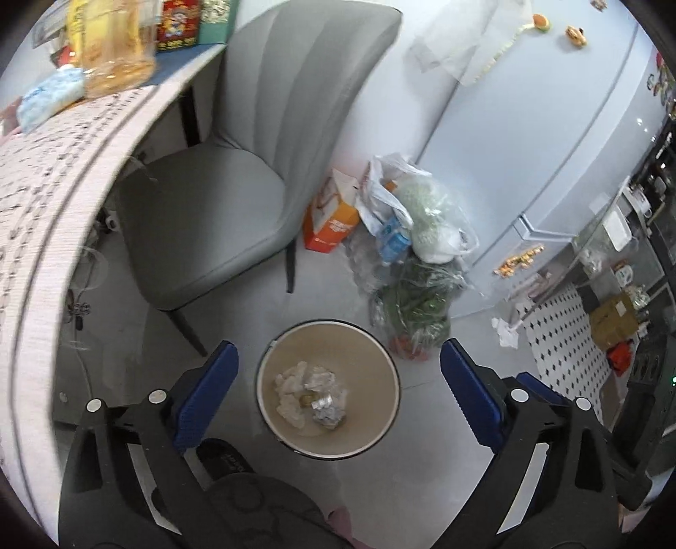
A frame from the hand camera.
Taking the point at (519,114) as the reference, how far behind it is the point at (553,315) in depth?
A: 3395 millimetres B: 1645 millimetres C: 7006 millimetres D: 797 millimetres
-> D: 797 millimetres
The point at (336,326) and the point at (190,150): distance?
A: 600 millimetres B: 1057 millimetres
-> A: 600 millimetres
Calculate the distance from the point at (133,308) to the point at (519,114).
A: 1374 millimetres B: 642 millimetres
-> A: 1374 millimetres
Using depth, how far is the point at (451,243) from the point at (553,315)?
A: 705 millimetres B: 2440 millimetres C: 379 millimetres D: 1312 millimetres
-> D: 1312 millimetres
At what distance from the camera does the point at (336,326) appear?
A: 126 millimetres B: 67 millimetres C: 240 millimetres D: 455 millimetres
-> D: 455 millimetres
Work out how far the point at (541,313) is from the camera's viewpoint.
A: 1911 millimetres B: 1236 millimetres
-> B: 1236 millimetres
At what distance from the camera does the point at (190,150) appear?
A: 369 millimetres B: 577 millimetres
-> B: 577 millimetres
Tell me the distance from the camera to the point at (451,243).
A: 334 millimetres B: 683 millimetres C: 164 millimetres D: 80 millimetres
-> B: 683 millimetres
